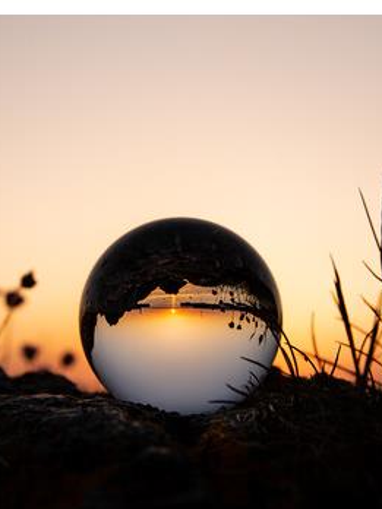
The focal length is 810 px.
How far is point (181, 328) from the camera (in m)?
0.31
